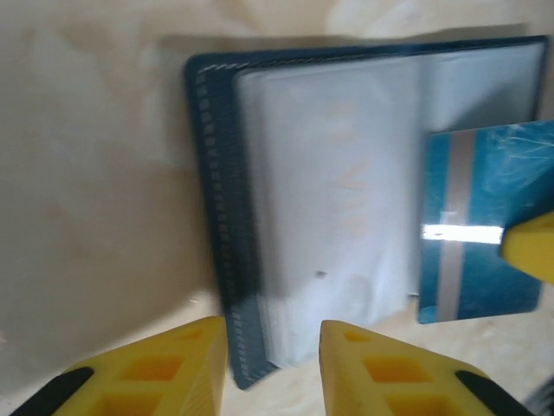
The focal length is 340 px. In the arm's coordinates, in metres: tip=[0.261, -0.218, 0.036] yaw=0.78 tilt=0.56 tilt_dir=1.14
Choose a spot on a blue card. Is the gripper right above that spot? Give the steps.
Blue card: at (476, 235)
Going straight down, the gripper lands at: (253, 313)
Offset right in the image ≈ 0.095 m
Offset up in the image ≈ 0.013 m
Image right, in the arm's axes = (cos(yaw), sin(yaw)) = (cos(0.78), sin(0.78)) = (0.711, 0.703)
Image up, in the arm's axes = (-sin(yaw), cos(yaw)) = (-0.703, 0.711)
Move = offset right × image right + offset up × image up = 0.095 × (0.711, 0.703) + 0.013 × (-0.703, 0.711) = (0.058, 0.076) m
Goal = tip + move = (0.261, -0.218) + (0.058, 0.076) = (0.319, -0.142) m
Length of the move = √(0.058² + 0.076²) = 0.096 m
Lined up (within 0.02 m)? 0.096 ≥ 0.02, so no
